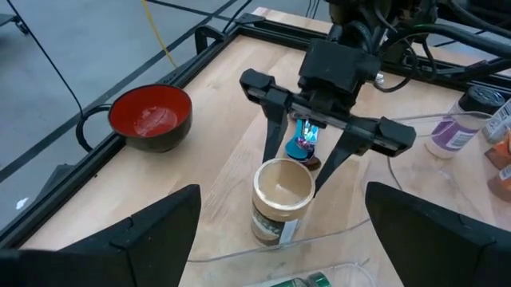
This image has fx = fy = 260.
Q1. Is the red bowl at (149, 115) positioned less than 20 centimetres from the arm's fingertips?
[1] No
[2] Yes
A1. 1

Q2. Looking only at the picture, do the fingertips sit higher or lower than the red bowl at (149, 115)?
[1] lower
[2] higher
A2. 1

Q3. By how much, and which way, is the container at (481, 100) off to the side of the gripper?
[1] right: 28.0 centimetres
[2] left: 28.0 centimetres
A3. 1

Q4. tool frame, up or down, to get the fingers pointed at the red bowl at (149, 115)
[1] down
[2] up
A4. 1

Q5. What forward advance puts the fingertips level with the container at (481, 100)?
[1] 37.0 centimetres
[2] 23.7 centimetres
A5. 2

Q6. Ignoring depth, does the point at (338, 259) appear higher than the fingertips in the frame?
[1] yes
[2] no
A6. 2

